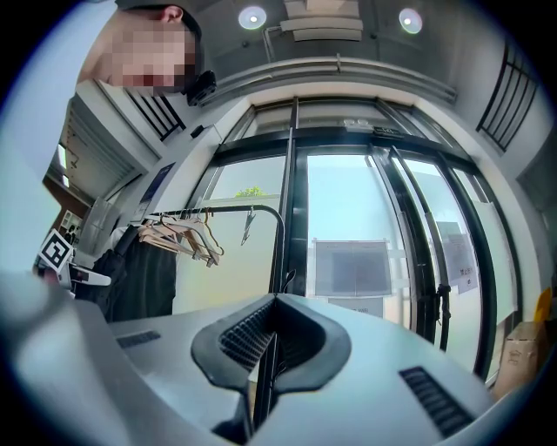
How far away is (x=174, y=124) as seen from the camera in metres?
1.62

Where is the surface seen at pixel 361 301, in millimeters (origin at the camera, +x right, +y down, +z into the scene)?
(412, 374, 533)

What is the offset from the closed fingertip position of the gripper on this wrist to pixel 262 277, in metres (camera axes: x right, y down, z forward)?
(-0.082, 0.237, 0.605)

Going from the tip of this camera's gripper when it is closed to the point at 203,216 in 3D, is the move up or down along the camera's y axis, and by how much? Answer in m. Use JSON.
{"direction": "up", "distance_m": 0.099}

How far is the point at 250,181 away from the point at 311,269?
2.993 feet

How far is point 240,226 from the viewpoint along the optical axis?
0.91 metres

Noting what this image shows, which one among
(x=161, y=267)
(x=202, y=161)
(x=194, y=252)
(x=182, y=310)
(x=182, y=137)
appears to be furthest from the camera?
(x=182, y=137)

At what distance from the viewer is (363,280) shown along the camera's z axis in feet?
1.89

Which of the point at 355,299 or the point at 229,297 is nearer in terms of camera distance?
the point at 355,299

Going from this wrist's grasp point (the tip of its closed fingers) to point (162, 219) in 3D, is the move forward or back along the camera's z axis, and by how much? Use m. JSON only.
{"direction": "forward", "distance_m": 0.230}

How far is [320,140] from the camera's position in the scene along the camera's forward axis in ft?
3.56

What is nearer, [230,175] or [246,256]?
[246,256]

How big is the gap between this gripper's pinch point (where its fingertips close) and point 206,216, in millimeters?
567

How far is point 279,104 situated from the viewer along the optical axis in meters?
2.06

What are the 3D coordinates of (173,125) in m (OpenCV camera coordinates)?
(-1.852, -1.778, 1.614)

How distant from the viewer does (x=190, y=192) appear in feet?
3.52

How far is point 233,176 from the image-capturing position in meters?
1.27

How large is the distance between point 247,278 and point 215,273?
0.23 m

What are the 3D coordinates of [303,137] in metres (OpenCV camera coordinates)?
(0.240, -0.853, 1.108)

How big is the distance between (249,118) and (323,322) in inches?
113.56

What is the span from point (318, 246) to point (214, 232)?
0.73 metres

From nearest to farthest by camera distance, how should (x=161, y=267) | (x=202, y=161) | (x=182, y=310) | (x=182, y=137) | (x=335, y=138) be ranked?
(x=161, y=267)
(x=182, y=310)
(x=335, y=138)
(x=202, y=161)
(x=182, y=137)

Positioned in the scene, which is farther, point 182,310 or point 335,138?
point 335,138

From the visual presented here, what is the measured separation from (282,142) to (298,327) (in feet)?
4.62

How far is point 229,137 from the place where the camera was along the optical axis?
150.7cm

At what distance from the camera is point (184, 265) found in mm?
853

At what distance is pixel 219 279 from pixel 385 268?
0.96 meters
